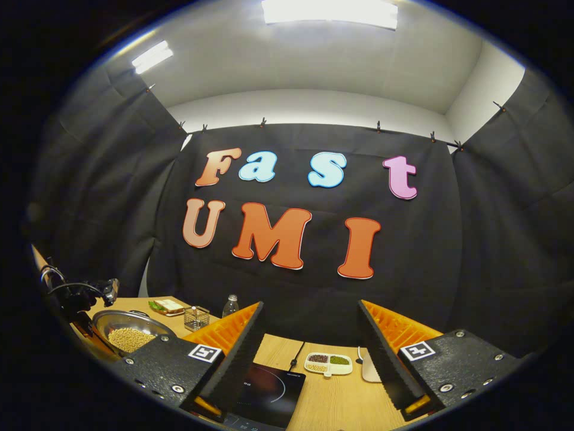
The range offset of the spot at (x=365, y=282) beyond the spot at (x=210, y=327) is 23.6in.
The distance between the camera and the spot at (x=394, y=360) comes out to 2.2in.
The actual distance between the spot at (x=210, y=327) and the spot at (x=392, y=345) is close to 4.0in.
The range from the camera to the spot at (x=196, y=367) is 1.9in.
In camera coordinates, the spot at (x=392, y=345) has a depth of 2.7in.
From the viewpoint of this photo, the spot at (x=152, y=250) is 39.7in away.
